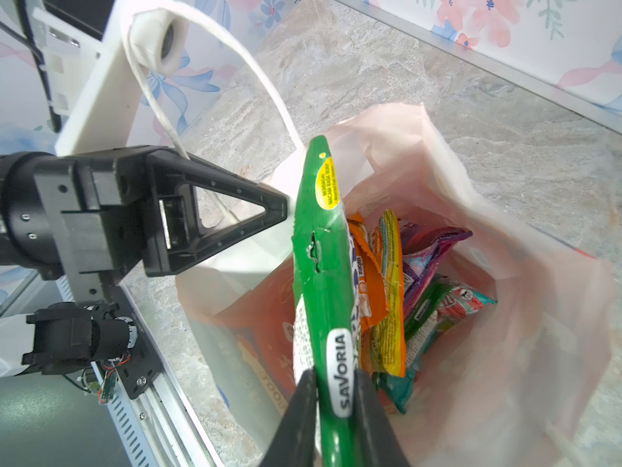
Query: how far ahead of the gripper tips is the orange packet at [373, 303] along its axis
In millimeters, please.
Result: 87 mm
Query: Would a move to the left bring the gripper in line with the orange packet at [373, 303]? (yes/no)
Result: no
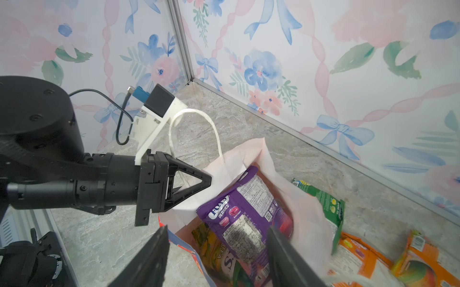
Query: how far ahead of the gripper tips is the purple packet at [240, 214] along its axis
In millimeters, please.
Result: 126 mm
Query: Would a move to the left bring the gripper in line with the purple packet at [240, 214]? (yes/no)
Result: no
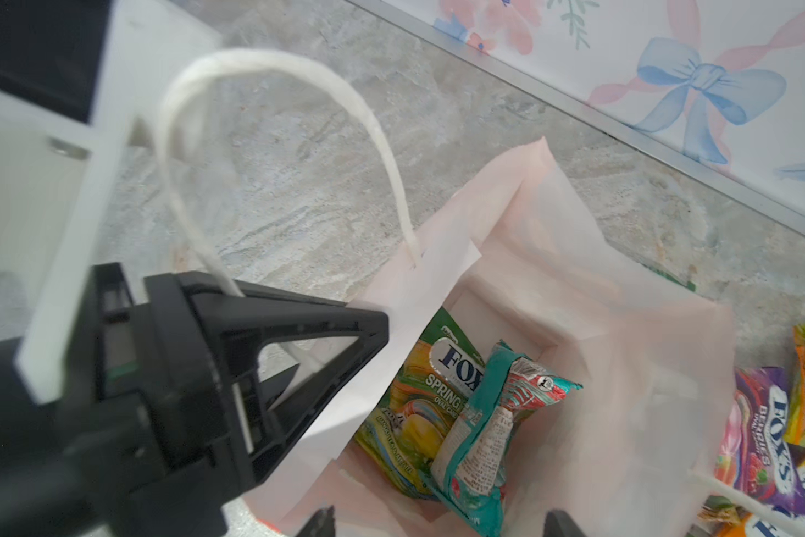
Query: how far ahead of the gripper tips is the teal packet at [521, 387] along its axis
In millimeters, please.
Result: 159 mm
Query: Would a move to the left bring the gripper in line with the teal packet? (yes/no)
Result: no
